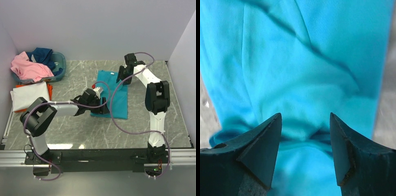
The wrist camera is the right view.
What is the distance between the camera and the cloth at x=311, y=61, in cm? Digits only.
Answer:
16.5
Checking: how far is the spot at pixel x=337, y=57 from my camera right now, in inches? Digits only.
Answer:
6.2
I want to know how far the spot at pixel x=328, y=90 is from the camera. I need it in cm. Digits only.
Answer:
17.2
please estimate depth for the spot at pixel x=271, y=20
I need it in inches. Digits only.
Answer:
6.5
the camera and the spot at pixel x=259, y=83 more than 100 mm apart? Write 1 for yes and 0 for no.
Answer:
1
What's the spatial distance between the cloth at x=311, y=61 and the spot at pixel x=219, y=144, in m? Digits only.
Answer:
0.115
